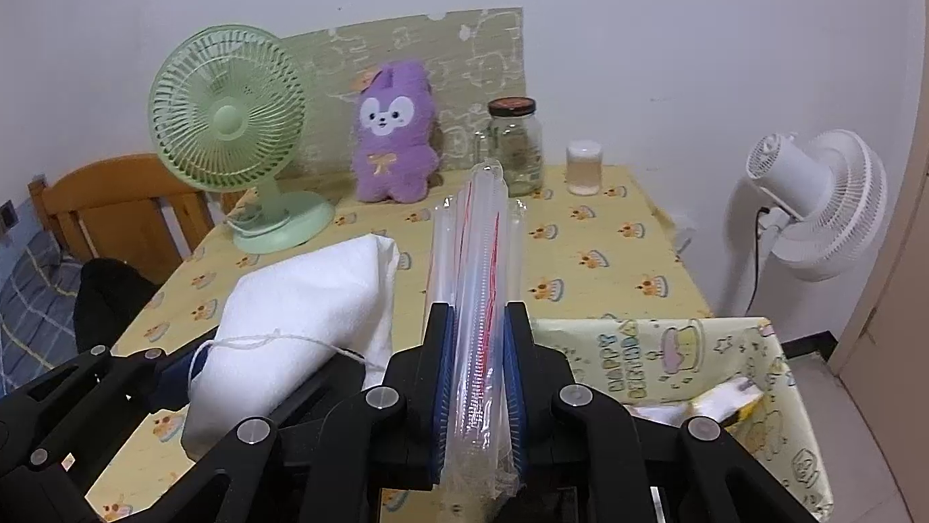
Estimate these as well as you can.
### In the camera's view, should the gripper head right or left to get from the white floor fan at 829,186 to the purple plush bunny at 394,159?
left

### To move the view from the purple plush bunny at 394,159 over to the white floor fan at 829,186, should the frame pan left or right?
right

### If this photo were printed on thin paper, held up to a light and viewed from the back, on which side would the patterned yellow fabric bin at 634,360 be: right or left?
left

